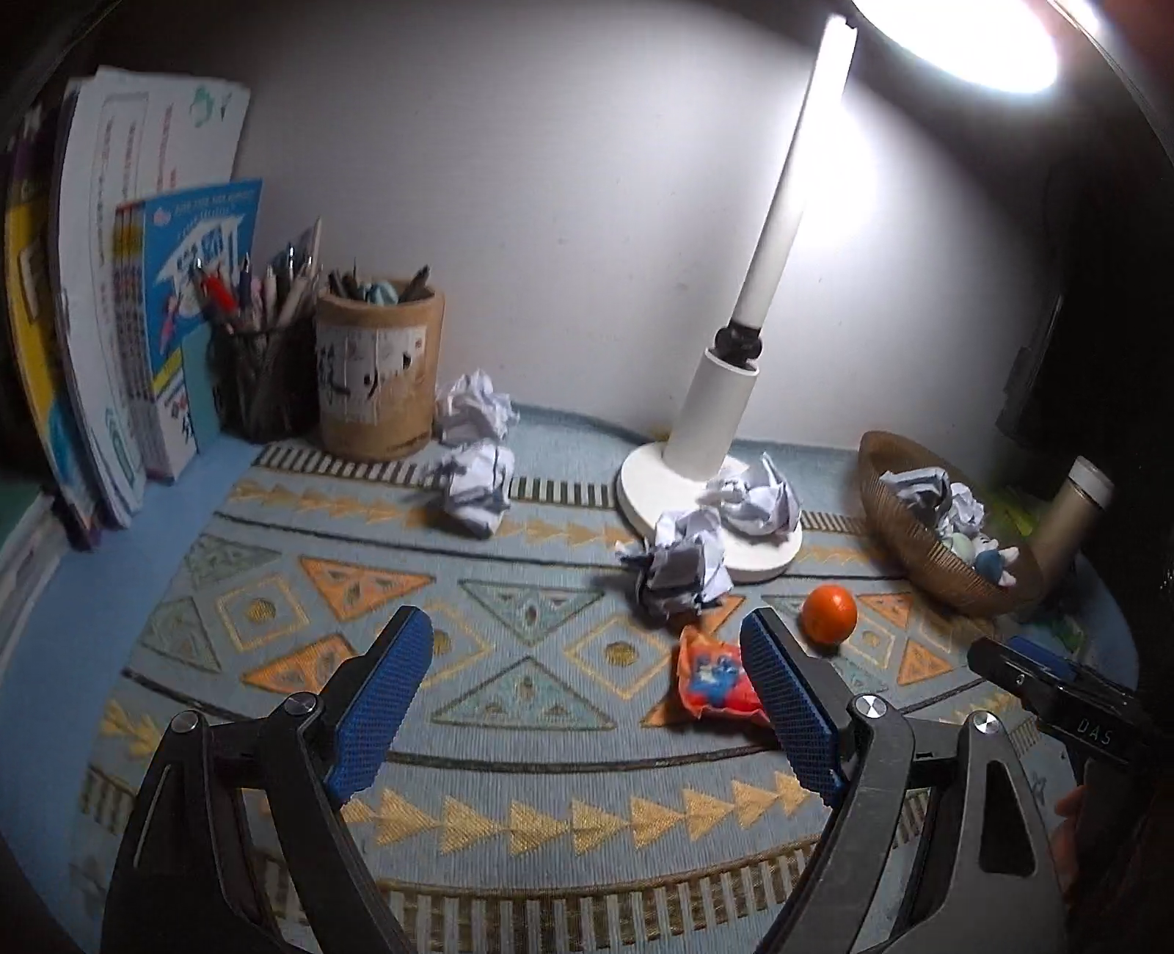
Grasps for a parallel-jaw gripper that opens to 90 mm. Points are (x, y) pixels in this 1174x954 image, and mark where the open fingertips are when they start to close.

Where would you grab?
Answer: [[610, 528], [743, 596]]

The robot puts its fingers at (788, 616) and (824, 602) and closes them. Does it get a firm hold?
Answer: Yes

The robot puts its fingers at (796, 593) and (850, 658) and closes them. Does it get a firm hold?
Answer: Yes

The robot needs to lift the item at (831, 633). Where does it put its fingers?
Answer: [[794, 591], [842, 666]]

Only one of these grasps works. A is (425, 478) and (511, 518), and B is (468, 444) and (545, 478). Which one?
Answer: A

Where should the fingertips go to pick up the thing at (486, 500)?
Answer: [[421, 487], [518, 504]]

